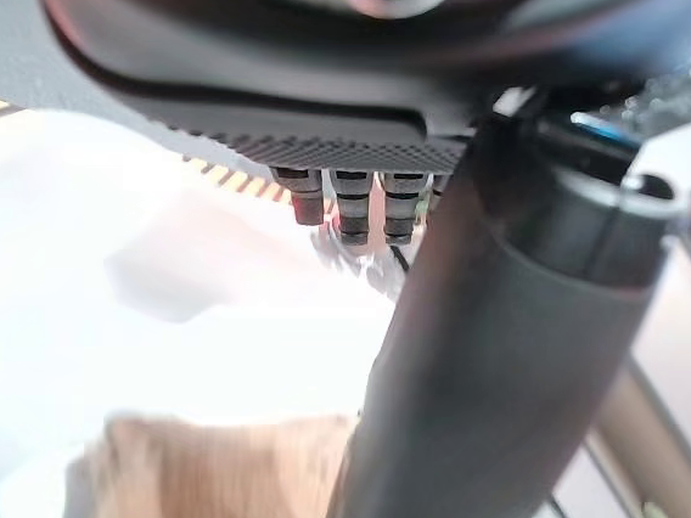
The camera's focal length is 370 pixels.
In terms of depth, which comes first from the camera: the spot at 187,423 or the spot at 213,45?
the spot at 213,45

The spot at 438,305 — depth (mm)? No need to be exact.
approx. 59 millimeters

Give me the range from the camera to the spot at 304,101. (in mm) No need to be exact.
approx. 61 millimeters

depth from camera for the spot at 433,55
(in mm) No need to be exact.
approx. 49 millimeters

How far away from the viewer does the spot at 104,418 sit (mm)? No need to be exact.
approx. 162 millimeters

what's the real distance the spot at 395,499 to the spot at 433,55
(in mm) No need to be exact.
approx. 73 millimeters

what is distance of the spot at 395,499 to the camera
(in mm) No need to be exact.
approx. 66 millimeters

